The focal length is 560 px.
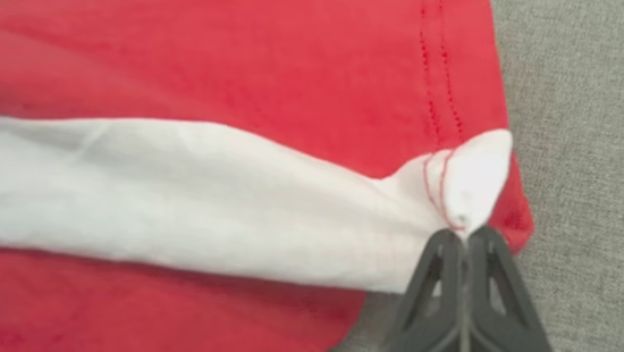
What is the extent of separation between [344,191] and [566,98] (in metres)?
0.109

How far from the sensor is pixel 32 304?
15.0 centimetres

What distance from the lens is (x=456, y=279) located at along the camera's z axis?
0.084 meters

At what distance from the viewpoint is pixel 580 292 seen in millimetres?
144

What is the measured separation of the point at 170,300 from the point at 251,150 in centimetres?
4.3

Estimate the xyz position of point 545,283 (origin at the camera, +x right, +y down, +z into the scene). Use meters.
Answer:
(0.065, 0.030, 0.148)

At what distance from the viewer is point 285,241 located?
0.124m

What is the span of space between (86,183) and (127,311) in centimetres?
3.1

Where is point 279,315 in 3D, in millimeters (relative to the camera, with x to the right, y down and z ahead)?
(-8, 35, 144)

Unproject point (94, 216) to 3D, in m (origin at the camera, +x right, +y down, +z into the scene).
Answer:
(-0.048, 0.010, 0.141)

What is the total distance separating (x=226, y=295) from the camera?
0.143 metres

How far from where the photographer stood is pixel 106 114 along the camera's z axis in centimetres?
14.3

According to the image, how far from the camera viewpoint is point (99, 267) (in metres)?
0.148

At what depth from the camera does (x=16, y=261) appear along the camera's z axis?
153 millimetres

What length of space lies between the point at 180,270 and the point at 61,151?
0.128ft

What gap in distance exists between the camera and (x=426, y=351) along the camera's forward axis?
0.073 metres

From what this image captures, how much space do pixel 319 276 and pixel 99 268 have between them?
0.189 feet

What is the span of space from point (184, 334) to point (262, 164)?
0.155ft
